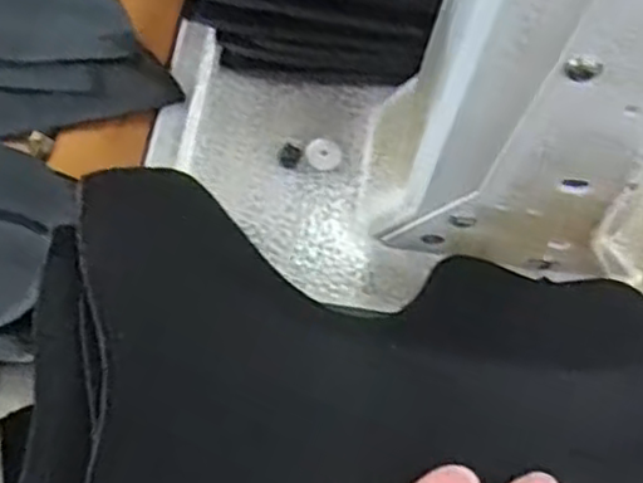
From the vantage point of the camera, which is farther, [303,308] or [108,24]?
[108,24]

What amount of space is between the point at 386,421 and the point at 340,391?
14 millimetres

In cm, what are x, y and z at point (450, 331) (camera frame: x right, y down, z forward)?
(3.5, 2.4, 23.3)

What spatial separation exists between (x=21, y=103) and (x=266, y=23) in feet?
0.303

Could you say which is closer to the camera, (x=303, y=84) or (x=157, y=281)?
(x=157, y=281)

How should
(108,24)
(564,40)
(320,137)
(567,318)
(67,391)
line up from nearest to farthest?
1. (564,40)
2. (67,391)
3. (567,318)
4. (320,137)
5. (108,24)

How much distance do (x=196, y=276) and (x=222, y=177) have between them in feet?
0.174

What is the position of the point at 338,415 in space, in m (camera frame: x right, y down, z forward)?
(0.004, 0.043, 0.215)

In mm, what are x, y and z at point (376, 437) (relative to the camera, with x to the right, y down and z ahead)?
(14, 49, 214)

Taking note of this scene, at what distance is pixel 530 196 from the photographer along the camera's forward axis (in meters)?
0.228

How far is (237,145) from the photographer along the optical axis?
0.278 meters

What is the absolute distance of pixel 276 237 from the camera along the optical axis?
0.265m

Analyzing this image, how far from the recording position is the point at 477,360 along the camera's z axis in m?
0.229

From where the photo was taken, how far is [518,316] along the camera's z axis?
0.782 ft

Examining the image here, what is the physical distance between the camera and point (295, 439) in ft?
0.691

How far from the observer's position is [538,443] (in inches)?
8.53

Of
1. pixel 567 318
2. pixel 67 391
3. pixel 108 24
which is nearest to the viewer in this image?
pixel 67 391

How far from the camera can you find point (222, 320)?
0.222m

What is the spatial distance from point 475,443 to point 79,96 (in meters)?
0.177

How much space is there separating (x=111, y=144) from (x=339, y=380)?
123 mm

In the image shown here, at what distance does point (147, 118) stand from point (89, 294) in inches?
3.61

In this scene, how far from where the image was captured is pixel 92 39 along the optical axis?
304mm

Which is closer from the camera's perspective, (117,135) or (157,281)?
(157,281)
